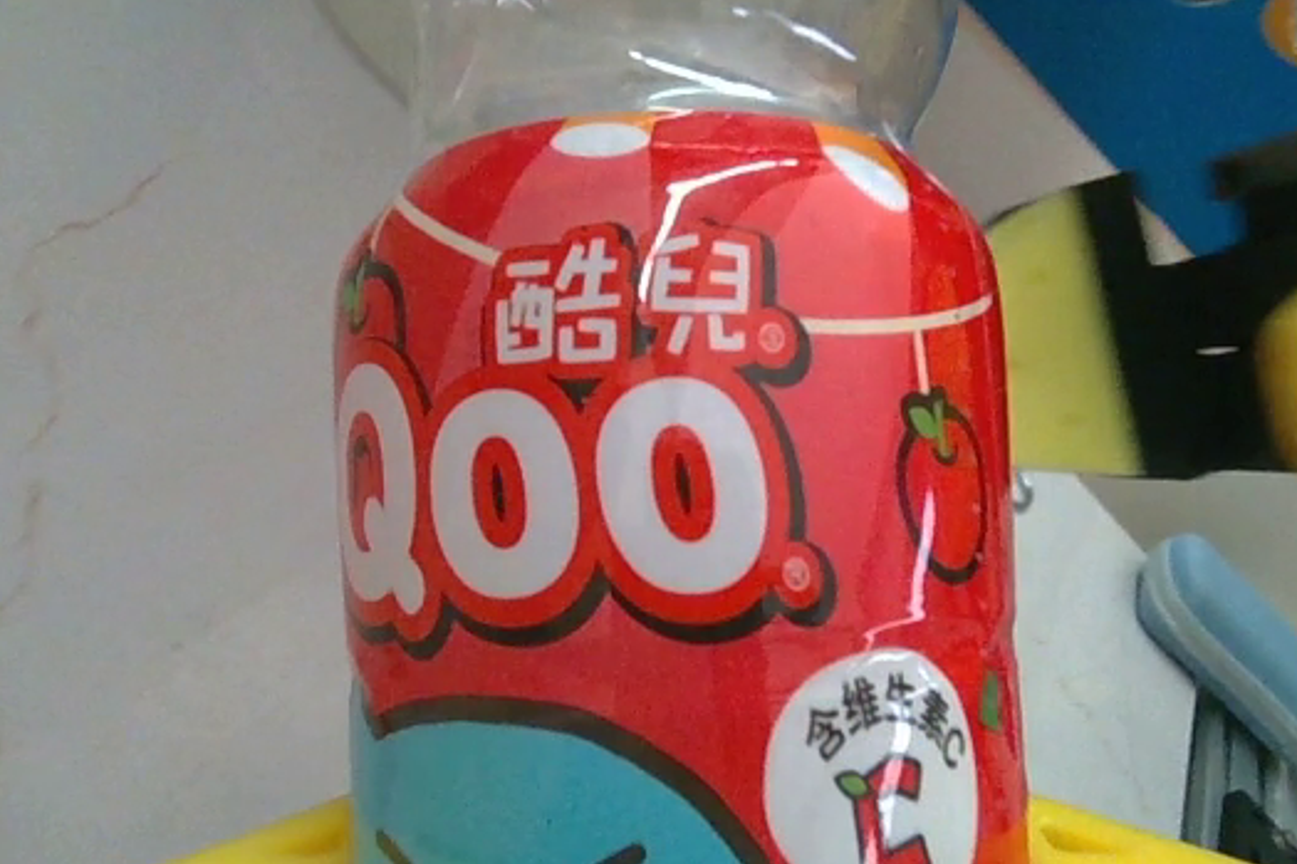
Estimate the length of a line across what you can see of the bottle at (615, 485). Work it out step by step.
True size ≈ 4.9 cm
Opposite edges: (339, 495), (1009, 473)
Apparent size = √((1009 − 339)² + (495 − 473)²) = 670 px
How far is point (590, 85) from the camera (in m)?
0.07
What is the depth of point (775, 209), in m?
0.06
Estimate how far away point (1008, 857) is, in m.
0.07
